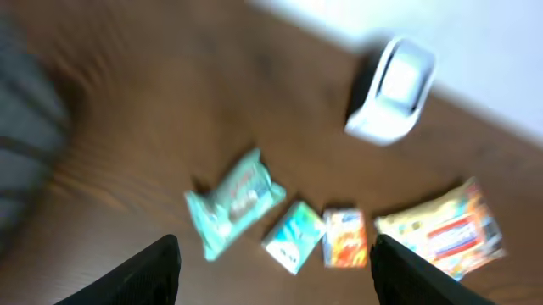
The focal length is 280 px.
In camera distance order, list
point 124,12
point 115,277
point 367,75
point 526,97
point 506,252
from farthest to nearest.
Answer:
point 506,252, point 526,97, point 367,75, point 124,12, point 115,277

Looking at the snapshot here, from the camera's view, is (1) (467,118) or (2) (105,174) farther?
(1) (467,118)

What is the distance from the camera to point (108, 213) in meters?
0.311

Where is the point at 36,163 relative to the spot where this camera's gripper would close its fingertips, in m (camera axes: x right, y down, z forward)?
(-0.218, -0.023, 0.157)

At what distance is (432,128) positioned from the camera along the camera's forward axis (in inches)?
19.63

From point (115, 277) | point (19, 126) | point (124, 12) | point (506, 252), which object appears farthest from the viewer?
point (506, 252)

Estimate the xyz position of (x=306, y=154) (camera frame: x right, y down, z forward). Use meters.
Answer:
(0.049, 0.002, 0.407)

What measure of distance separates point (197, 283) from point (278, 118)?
24.1 cm

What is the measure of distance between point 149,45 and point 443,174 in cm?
51.5

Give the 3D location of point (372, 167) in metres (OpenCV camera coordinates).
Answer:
(0.159, 0.023, 0.441)

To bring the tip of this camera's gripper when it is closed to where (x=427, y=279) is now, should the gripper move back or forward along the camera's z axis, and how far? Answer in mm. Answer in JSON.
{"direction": "back", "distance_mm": 33}

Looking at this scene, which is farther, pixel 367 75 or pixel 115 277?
pixel 367 75

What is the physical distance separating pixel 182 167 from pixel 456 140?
48.8 centimetres

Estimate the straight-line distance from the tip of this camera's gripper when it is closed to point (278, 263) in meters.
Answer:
0.291

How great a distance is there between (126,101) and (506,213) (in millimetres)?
676

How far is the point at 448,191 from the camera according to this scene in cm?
47.9

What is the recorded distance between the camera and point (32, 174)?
0.254 m

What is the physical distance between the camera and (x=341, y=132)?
0.434m

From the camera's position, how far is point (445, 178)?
1.595 ft

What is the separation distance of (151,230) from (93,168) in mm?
98

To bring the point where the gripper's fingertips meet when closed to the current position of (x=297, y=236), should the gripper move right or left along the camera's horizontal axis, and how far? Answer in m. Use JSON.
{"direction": "right", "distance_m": 0.031}

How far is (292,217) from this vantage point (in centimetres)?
35.2

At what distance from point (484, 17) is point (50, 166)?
1.771 ft

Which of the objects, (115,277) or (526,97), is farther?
(526,97)

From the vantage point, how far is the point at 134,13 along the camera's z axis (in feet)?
1.195

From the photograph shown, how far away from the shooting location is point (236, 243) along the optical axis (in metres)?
0.351

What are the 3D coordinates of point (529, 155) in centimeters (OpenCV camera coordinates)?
(54.1, 0.5, 57.5)
